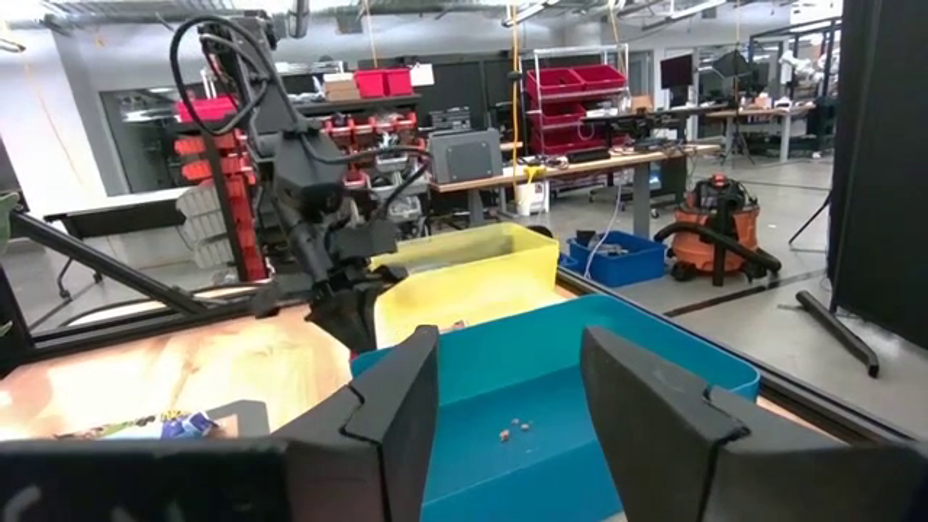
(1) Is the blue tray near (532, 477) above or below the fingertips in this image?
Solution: In the image, the blue tray near (532, 477) is below the fingertips.
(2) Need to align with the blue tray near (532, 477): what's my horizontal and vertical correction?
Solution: That's 2.7 centimeters right and 15.2 centimeters down.
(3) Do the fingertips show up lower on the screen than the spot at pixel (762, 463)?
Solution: No.
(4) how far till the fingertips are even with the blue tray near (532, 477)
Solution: Around 11.1 centimeters forward.
